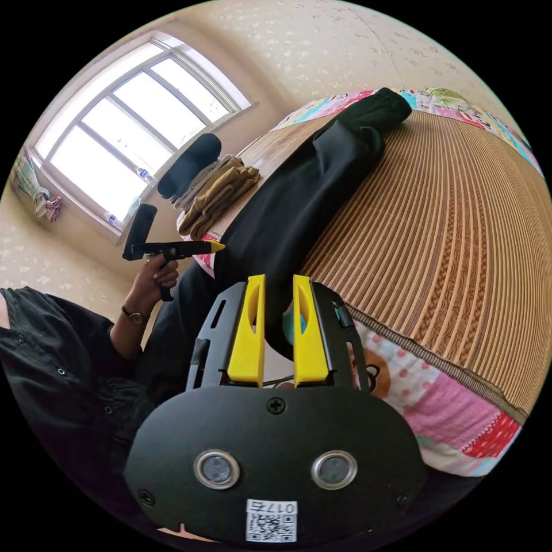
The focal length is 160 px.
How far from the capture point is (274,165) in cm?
47.1

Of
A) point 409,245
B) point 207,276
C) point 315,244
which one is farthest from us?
point 207,276

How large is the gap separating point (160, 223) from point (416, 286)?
5.945ft

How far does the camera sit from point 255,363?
64 millimetres

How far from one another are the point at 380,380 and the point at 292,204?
302 mm

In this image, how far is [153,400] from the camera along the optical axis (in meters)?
0.21

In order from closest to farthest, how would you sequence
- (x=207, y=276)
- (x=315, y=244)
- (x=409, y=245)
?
(x=409, y=245) → (x=315, y=244) → (x=207, y=276)

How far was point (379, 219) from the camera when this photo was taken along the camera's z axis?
189mm

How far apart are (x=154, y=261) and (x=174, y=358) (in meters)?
0.21

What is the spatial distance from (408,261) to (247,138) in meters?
1.90

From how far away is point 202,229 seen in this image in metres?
0.47

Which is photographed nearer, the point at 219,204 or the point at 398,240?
the point at 398,240

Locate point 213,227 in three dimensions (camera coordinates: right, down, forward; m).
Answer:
(-0.192, -0.164, 0.455)

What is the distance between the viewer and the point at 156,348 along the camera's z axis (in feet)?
0.99

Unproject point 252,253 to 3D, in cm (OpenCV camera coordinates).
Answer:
(-4.2, -5.0, 28.5)

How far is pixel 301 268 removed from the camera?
0.736 feet

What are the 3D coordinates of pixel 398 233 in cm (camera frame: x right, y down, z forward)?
(15.8, -6.2, 16.8)

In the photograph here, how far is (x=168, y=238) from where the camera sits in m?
1.36

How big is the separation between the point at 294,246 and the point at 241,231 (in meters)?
0.16

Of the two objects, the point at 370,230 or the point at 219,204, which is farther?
the point at 219,204

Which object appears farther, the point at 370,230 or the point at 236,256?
the point at 236,256

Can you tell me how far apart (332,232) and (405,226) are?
0.348 ft

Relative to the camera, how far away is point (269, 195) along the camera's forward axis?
0.34m
